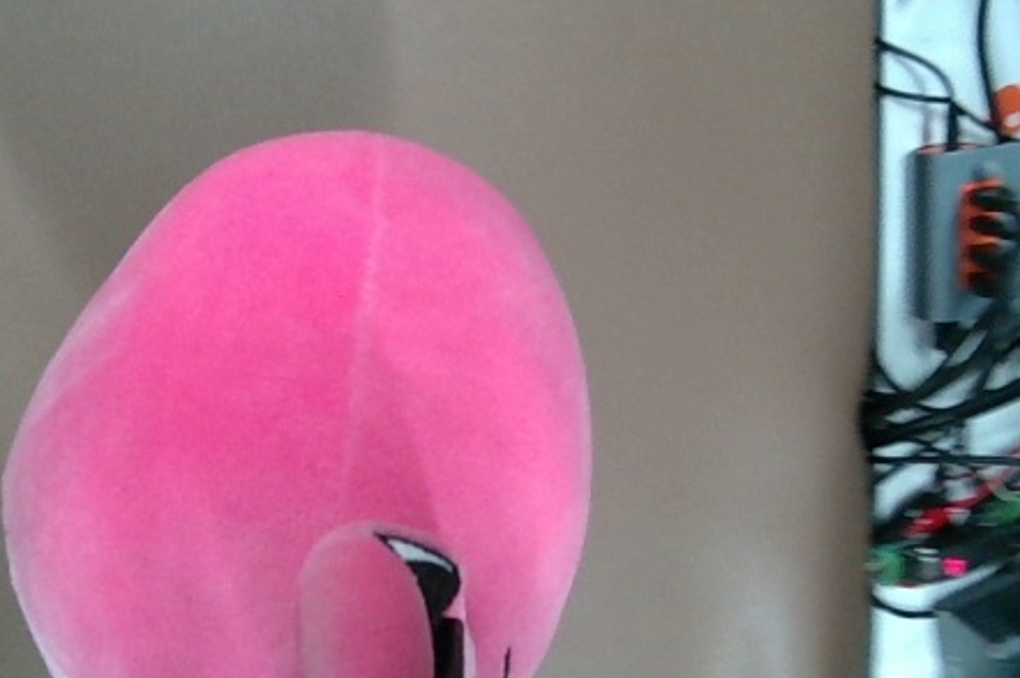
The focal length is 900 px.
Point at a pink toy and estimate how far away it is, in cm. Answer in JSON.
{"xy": [328, 353], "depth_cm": 16.8}
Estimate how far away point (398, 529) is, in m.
0.151
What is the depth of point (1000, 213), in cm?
46.4
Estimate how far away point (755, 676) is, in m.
0.543
